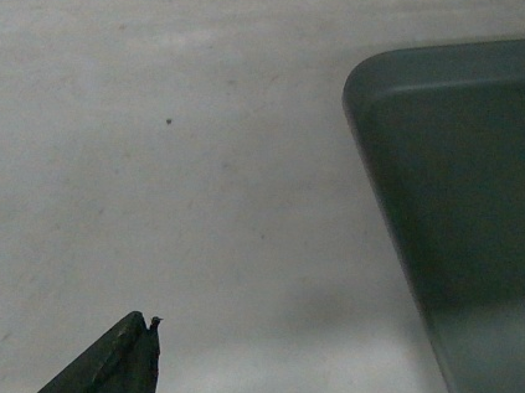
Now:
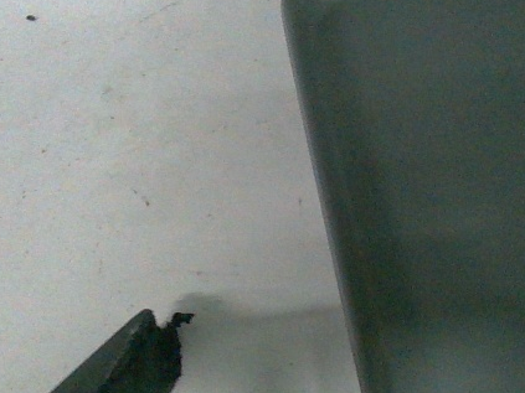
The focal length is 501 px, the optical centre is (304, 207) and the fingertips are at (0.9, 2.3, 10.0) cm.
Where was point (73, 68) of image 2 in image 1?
[201, 152]
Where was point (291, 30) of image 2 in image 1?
[351, 117]
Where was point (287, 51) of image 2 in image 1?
[349, 131]
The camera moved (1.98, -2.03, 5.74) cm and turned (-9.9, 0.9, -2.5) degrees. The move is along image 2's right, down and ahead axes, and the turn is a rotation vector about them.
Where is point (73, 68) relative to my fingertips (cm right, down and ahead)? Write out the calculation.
Match in image 1: (201, 152)
Lens distortion: small
With the camera's turn undone = (201, 152) rotated by (9.9, -0.9, 2.5) degrees = (193, 57)
Disparity in x = 193 − 73 = 120 px
Pixels from centre = 193 − 304 = -111 px
Depth = (focal length × move right − pixels from centre × move ahead) ÷ disparity = (501 × 1.98 − (-111) × 5.74) ÷ 120 = (991.98 − (-637.14)) ÷ 120 = 1629.12 ÷ 120 = 13.6 cm
Right of the camera = (x − centre x) × depth ÷ focal length = (73 − 304) × 13.6 ÷ 501 = -6.3 cm
Down from the camera = (y − centre y) × depth ÷ focal length = (68 − 207) × 13.6 ÷ 501 = -3.8 cm
From the fingertips = (right, down, depth) − fingertips = (-6.3, -3.8, 13.6) − (0.9, 2.3, 10.0) = (-7.2, -6.1, 3.6) cm
Between the fingers? no
